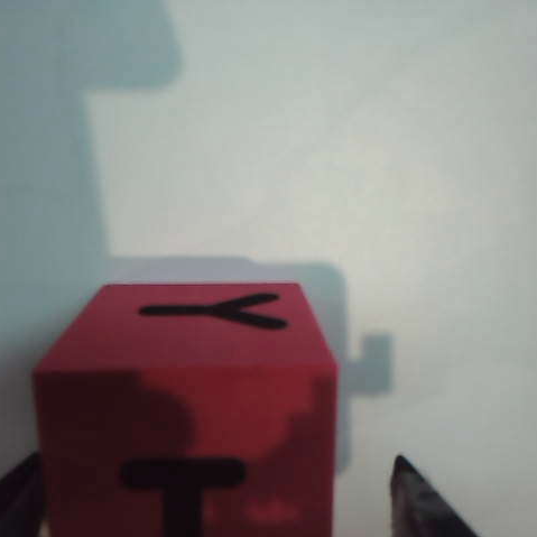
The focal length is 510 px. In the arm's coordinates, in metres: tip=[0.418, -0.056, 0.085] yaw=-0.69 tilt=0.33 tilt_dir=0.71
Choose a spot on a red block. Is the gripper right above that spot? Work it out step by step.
Red block: pixel (184, 395)
Going straight down, the gripper lands at: (217, 474)
Error right in the image ≈ -0.005 m
Error up in the image ≈ 0.019 m
Image right, in the arm's axes = (cos(yaw), sin(yaw)) = (cos(-0.69), sin(-0.69)) = (0.771, -0.637)
Image up, in the arm's axes = (-sin(yaw), cos(yaw)) = (0.637, 0.771)
Move = error right * image right + error up * image up = -0.005 * (0.771, -0.637) + 0.019 * (0.637, 0.771) = (0.008, 0.018) m
New position = tip + move = (0.418, -0.056) + (0.008, 0.018) = (0.426, -0.038) m
Distance to move = sqrt(0.008^2 + 0.018^2) = 0.01970 m
Lined up (within 0.02 m)? 0.01970 < 0.02, so yes
